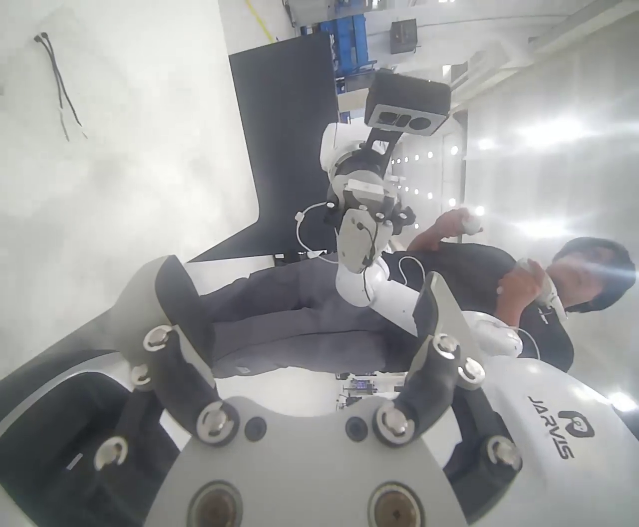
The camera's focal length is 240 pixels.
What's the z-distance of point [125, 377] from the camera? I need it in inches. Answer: 22.1 in, roughly.
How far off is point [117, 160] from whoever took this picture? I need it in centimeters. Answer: 26.6 cm.
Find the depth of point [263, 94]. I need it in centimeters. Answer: I'd say 80.7 cm.
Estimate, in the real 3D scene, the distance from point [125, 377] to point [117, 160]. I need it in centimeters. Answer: Best guess: 54.6 cm.
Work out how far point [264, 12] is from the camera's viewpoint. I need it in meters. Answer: It's 2.943 m away.
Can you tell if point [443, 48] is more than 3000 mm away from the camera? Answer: yes
